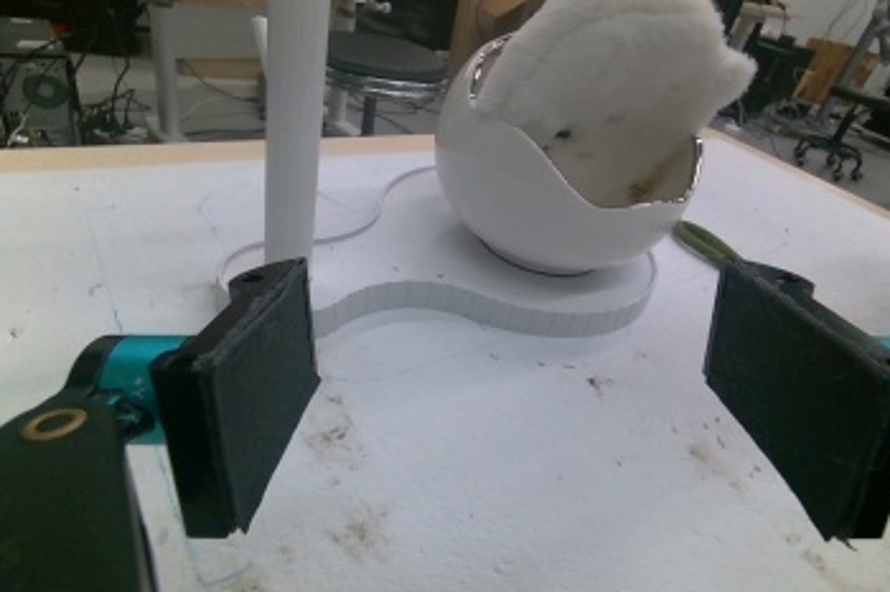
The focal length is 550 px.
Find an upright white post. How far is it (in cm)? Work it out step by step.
Position in the image: (296, 123)
Edge pixels: (266, 122), (322, 123)
Size in pixels = √((322 − 266)² + (123 − 122)²) = 56 px
Real size ≈ 2.0 cm
Depth = focal length × real size / size in pixels = 550 × 2.0 / 56 = 19.6 cm
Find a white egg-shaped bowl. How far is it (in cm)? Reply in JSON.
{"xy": [514, 194], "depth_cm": 25.2}
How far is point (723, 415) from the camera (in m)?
0.253
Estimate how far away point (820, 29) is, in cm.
368.5
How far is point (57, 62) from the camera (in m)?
1.290
